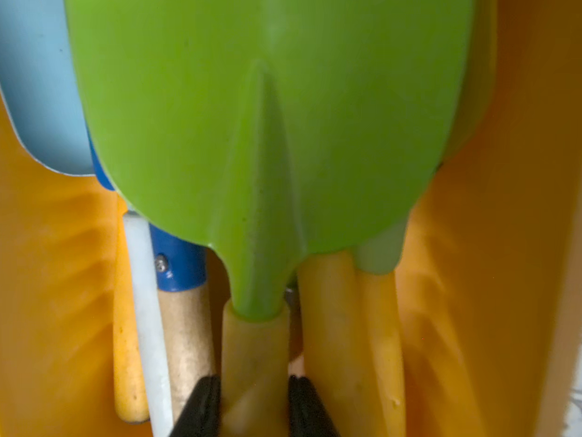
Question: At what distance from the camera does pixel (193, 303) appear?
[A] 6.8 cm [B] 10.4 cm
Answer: [B] 10.4 cm

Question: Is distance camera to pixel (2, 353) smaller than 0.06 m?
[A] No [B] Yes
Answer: [A] No

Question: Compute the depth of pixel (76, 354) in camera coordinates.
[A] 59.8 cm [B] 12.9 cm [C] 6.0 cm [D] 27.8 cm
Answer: [B] 12.9 cm

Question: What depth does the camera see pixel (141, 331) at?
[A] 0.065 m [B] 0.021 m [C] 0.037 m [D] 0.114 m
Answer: [D] 0.114 m

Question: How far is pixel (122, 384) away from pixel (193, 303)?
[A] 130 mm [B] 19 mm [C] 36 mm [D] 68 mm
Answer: [D] 68 mm

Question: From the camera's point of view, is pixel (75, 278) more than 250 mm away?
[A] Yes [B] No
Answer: [B] No

